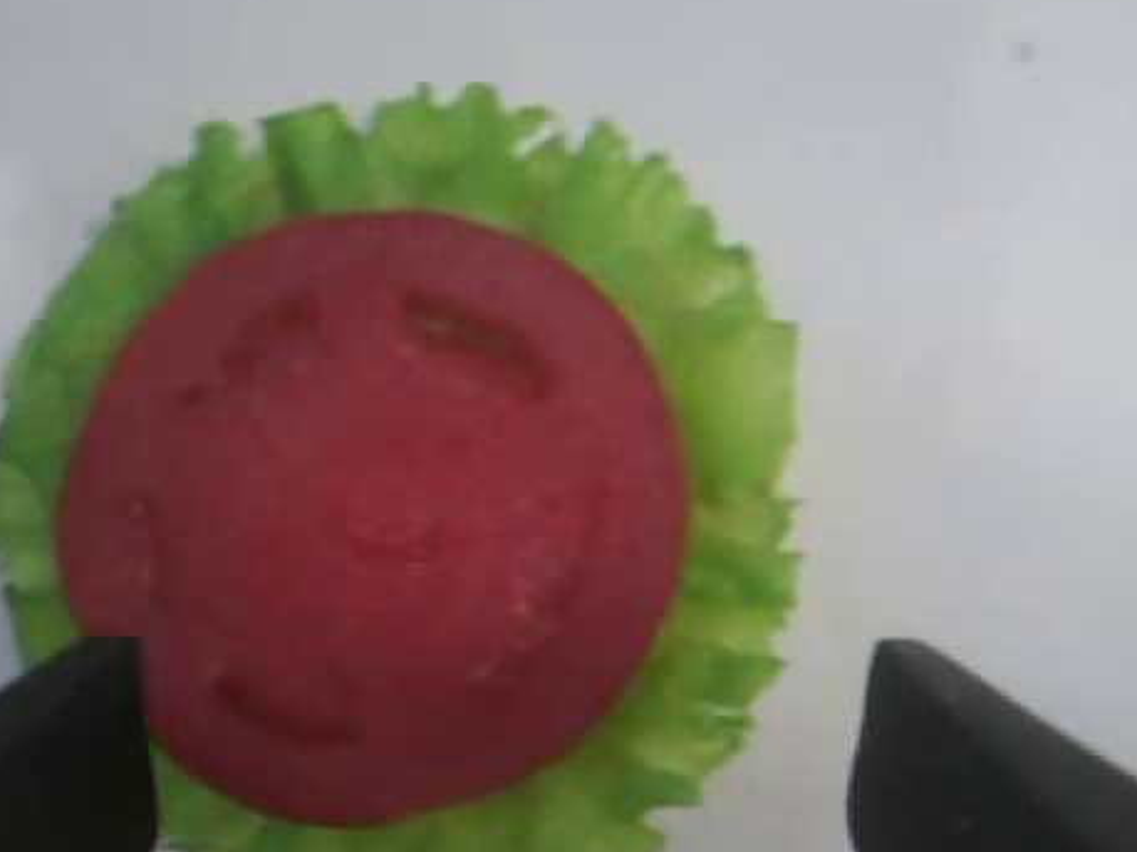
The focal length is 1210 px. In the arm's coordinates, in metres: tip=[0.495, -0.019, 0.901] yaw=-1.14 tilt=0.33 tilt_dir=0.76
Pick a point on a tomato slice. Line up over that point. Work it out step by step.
Tomato slice: pixel (370, 506)
Going straight down, the gripper lands at: (535, 655)
Offset right in the picture: about -0.022 m
Offset up in the picture: about 0.020 m
Picture right, in the arm's axes = (cos(yaw), sin(yaw)) = (cos(-1.14), sin(-1.14)) = (0.418, -0.909)
Picture up, in the arm's axes = (-sin(yaw), cos(yaw)) = (0.909, 0.418)
Move = offset right * picture right + offset up * picture up = -0.022 * (0.418, -0.909) + 0.020 * (0.909, 0.418) = (0.009, 0.028) m
New position = tip + move = (0.495, -0.019) + (0.009, 0.028) = (0.504, 0.009) m
Length of the move = sqrt(0.009^2 + 0.028^2) = 0.029 m
Lined up before moving (within 0.02 m)? 0.029 >= 0.02, so no
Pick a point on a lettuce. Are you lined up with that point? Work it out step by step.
Lettuce: pixel (717, 370)
Going straight down, the gripper lands at: (535, 655)
Offset right in the picture: about 0.023 m
Offset up in the picture: about 0.038 m
Picture right, in the arm's axes = (cos(yaw), sin(yaw)) = (cos(-1.14), sin(-1.14)) = (0.418, -0.909)
Picture up, in the arm's axes = (-sin(yaw), cos(yaw)) = (0.909, 0.418)
Move = offset right * picture right + offset up * picture up = 0.023 * (0.418, -0.909) + 0.038 * (0.909, 0.418) = (0.044, -0.005) m
New position = tip + move = (0.495, -0.019) + (0.044, -0.005) = (0.539, -0.024) m
Length of the move = sqrt(0.044^2 + (-0.005)^2) = 0.044 m
Lined up (within 0.02 m)? 0.044 >= 0.02, so no
